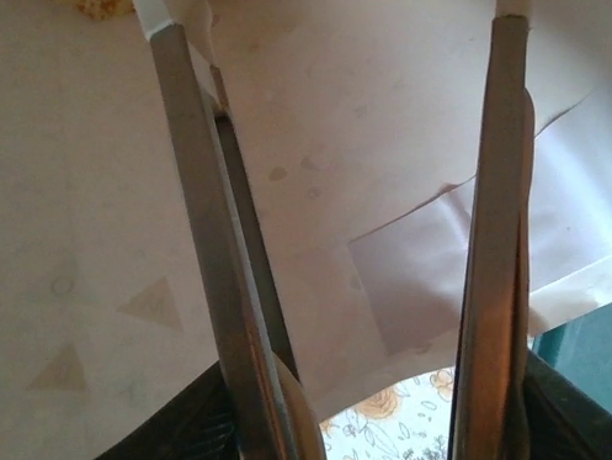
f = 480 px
How far apart are the fingertips and the paper bag @ (376, 153) (cm)? Number only.
=> 13.4
